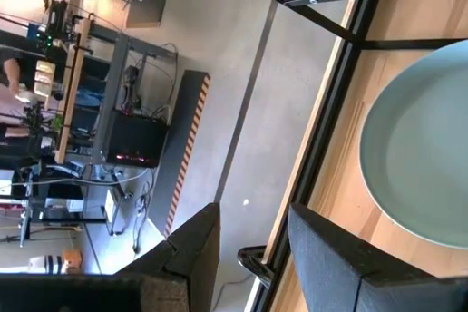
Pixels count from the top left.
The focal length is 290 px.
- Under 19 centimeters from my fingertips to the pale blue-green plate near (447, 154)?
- No
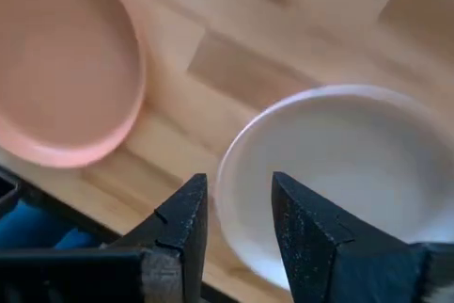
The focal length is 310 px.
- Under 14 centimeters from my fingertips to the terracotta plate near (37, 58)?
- No
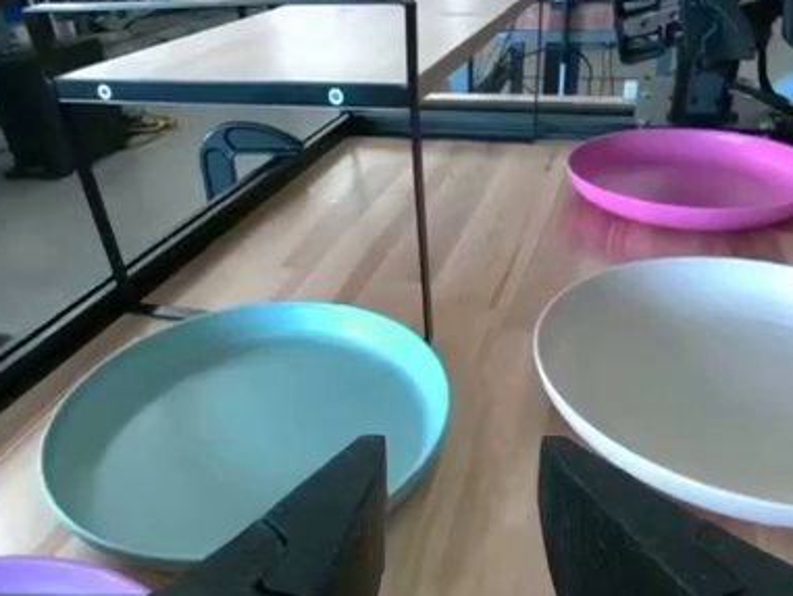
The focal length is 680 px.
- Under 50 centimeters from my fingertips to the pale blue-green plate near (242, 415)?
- Yes
